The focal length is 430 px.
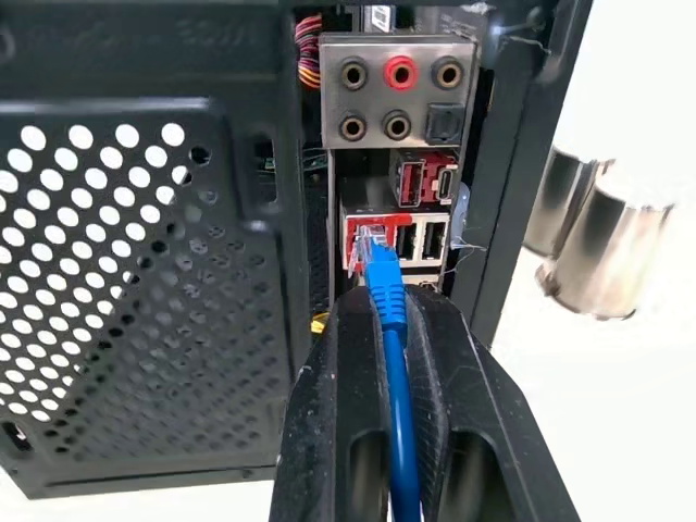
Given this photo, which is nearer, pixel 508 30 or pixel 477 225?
pixel 508 30

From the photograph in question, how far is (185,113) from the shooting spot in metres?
0.10

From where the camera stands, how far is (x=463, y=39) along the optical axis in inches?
4.06

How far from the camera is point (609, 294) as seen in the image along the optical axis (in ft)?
0.93

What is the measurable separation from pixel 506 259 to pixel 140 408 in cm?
14.2

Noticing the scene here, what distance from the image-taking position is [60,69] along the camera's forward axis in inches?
3.67

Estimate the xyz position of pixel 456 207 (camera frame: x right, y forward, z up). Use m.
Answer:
(0.033, 0.123, 0.015)

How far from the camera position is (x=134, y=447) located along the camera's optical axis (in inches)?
6.78

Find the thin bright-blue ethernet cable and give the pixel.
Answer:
(394,402)

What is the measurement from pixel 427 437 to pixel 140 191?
3.68 inches

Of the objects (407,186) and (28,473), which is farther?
(28,473)

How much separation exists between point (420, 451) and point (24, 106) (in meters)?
0.11

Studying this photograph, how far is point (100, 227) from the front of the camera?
0.386ft

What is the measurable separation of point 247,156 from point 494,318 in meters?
0.10

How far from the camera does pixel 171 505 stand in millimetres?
187

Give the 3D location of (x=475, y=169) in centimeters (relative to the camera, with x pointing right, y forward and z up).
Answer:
(3.7, 11.8, 2.5)

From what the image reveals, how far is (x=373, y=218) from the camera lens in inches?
4.87

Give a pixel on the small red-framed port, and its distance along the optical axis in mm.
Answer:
(355, 226), 124 mm

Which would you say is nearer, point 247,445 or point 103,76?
point 103,76
